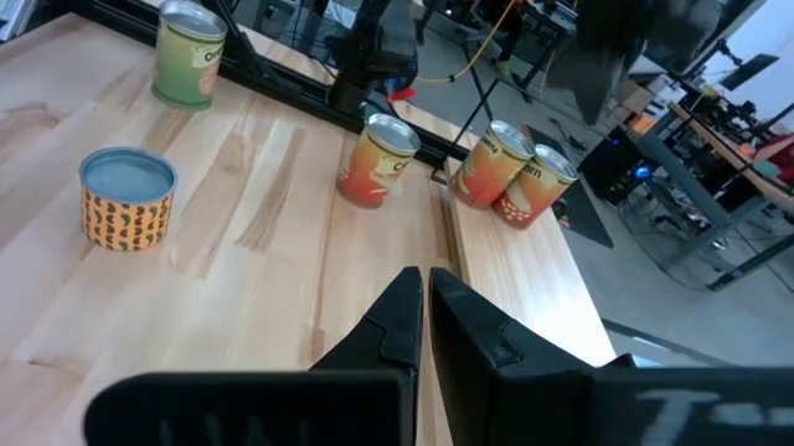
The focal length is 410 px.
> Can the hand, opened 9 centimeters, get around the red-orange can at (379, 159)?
yes
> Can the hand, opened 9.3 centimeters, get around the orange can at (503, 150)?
yes
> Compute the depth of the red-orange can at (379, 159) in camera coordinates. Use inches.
18.0 inches
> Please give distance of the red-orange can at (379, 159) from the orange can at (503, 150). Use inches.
5.9 inches
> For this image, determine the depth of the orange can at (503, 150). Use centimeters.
48.7 centimeters
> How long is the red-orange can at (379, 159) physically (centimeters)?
11.3 centimeters
